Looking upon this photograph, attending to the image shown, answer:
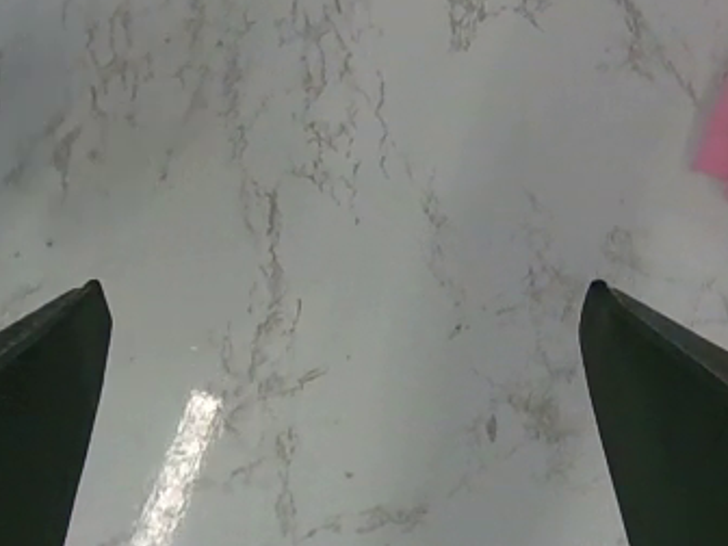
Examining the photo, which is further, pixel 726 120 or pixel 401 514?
pixel 401 514

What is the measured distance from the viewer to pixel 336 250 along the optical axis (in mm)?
498

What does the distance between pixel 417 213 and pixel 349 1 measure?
149 millimetres

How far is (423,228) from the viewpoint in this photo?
19.37 inches

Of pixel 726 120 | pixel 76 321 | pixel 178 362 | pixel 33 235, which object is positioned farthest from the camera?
pixel 33 235

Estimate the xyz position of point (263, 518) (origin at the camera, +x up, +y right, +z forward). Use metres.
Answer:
(-0.133, -0.055, 0.474)

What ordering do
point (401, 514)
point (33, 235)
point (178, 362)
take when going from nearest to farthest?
1. point (401, 514)
2. point (178, 362)
3. point (33, 235)

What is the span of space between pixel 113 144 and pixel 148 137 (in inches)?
0.93

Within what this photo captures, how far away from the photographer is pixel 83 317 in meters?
0.140

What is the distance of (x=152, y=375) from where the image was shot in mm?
501

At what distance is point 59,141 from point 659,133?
0.373 meters

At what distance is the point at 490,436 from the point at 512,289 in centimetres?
8.1

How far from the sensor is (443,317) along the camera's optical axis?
48.0 cm

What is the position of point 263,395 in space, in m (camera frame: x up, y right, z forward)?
(-0.069, -0.057, 0.488)

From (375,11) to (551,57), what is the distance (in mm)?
114

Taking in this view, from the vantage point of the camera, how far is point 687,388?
106 millimetres

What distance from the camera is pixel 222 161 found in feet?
1.710

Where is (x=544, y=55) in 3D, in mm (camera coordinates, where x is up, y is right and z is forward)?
(131, 109, 501)

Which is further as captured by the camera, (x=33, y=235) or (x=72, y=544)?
(x=33, y=235)

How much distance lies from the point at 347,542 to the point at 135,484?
0.412 feet

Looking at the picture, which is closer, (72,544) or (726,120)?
(726,120)

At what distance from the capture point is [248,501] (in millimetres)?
478

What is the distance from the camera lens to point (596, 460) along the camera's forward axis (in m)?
0.453
